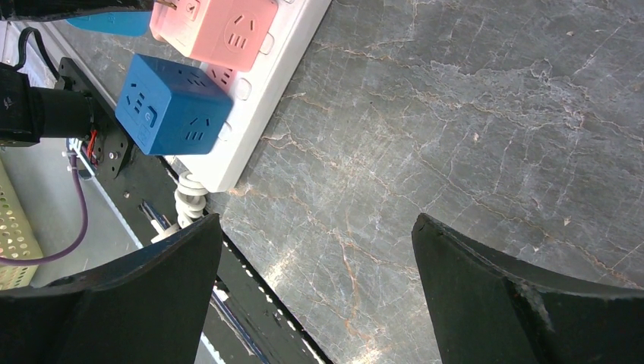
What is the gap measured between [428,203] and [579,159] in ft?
0.299

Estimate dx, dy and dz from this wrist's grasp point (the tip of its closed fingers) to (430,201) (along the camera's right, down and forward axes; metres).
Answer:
(0.081, -0.004, 0.086)

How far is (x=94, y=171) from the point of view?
1.551 feet

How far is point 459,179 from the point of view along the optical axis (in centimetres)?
22.4

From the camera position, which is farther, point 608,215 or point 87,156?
point 87,156

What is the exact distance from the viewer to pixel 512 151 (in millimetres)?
206

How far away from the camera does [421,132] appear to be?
23.4cm

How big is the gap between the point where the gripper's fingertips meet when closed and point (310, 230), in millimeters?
145

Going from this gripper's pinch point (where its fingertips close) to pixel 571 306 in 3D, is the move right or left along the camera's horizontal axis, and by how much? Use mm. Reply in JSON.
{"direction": "right", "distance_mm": 44}

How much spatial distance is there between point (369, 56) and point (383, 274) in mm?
169

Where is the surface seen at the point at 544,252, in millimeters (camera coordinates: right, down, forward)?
(140, 44, 203)

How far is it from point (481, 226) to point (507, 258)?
138 mm

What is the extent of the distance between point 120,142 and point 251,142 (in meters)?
0.223

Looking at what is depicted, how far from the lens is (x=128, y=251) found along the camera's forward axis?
443 mm

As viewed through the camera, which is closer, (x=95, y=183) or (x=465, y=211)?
(x=465, y=211)

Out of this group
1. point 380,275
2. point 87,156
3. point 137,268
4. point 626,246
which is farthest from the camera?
point 87,156

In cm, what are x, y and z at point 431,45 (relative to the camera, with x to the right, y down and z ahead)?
(7.6, -9.4, 22.4)

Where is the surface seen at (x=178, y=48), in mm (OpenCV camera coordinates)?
(-96, -91, 222)

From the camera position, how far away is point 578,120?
188 mm

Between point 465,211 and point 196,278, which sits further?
point 465,211

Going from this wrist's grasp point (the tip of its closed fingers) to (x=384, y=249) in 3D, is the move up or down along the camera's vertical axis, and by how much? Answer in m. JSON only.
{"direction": "down", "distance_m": 0.035}

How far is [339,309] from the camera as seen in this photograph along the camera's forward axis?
0.285m

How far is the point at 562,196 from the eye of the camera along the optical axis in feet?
0.641

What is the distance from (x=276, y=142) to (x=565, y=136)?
0.215 meters

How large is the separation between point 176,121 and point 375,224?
17.3 centimetres

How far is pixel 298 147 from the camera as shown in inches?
11.39

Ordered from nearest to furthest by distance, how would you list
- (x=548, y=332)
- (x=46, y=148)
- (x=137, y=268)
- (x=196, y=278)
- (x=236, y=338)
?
(x=548, y=332) → (x=137, y=268) → (x=196, y=278) → (x=236, y=338) → (x=46, y=148)
